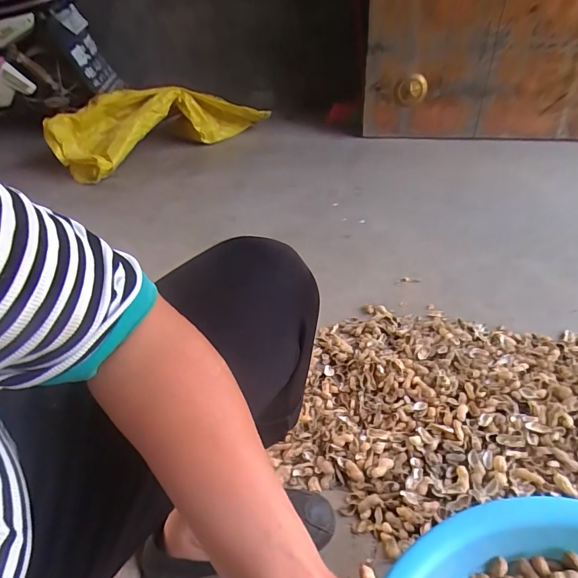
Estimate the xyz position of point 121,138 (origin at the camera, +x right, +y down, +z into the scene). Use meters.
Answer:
(-0.652, -0.586, 1.554)

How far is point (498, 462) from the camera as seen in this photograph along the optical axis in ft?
1.88

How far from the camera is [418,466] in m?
0.59

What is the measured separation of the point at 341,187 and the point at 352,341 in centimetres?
72.8

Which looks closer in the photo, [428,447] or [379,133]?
[428,447]

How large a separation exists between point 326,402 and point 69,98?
1.84 metres

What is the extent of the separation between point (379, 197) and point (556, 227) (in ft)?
1.57

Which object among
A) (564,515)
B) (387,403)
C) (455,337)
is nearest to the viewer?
(564,515)

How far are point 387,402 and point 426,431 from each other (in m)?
0.08

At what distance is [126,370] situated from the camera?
0.25 metres

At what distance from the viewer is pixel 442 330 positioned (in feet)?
2.59

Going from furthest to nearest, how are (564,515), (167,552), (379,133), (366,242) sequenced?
1. (379,133)
2. (366,242)
3. (167,552)
4. (564,515)

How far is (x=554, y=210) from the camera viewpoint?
42.28 inches

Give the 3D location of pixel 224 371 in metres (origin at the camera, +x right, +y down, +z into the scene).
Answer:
(-0.043, 0.055, 0.266)

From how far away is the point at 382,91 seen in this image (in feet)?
4.56

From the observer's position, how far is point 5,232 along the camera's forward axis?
7.67 inches

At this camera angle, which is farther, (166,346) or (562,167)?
(562,167)

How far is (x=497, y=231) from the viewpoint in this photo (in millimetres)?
1007

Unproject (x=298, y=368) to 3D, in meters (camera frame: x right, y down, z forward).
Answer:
(0.009, 0.072, 0.361)

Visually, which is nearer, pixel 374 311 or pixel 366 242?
pixel 374 311

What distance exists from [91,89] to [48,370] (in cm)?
193.7

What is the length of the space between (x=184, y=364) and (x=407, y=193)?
110.9cm

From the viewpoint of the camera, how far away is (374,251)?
1.04 meters
